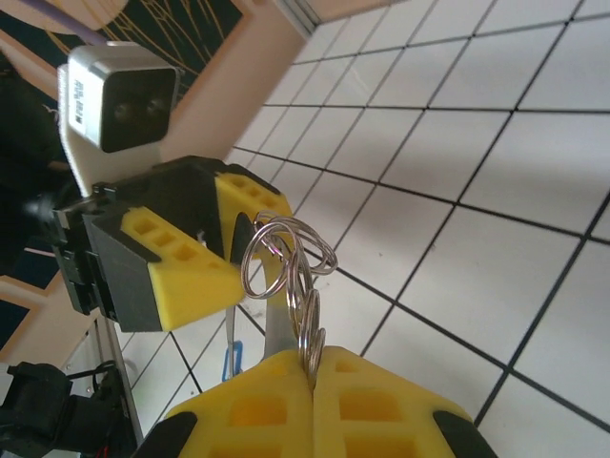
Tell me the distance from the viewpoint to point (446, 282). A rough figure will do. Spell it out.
twenty-nine centimetres

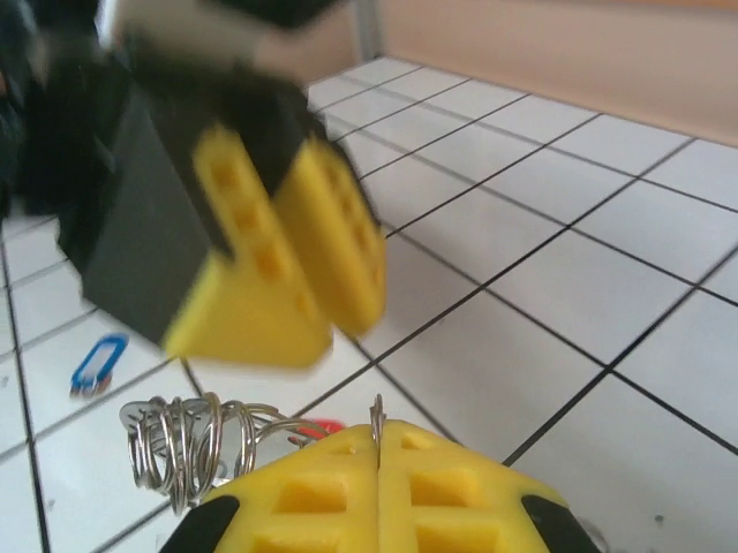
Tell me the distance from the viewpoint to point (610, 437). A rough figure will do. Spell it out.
twenty-four centimetres

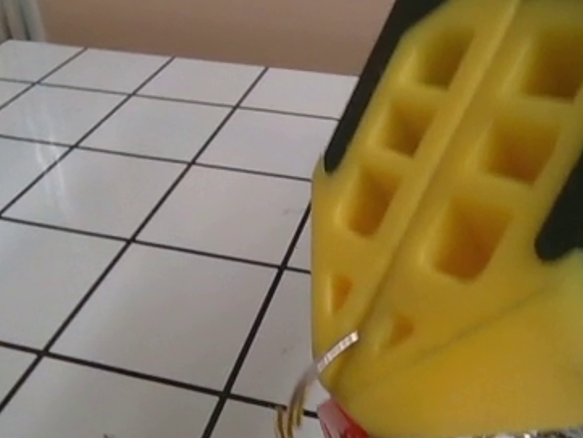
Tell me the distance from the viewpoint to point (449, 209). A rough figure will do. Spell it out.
nine centimetres

